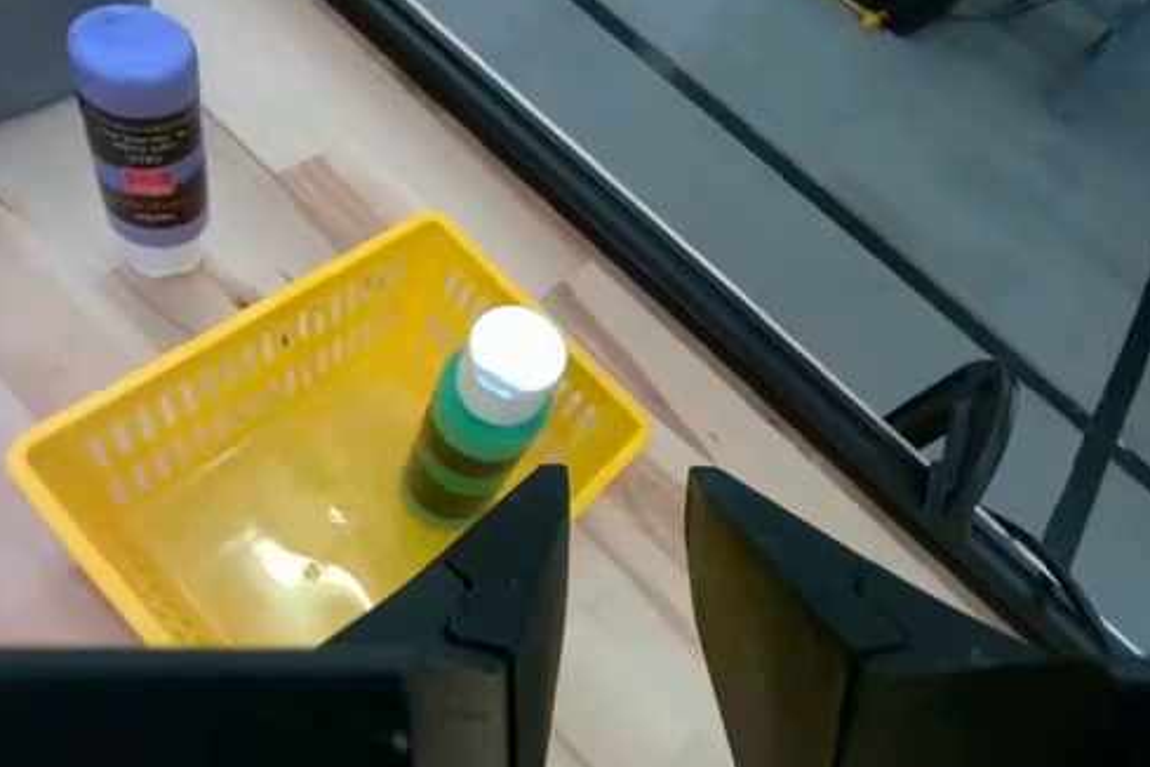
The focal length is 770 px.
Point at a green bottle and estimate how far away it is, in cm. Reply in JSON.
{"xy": [497, 382], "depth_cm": 20.2}
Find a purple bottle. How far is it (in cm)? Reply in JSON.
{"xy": [130, 45], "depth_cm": 21.6}
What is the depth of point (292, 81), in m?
0.363
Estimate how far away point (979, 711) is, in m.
0.043
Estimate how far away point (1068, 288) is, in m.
2.062
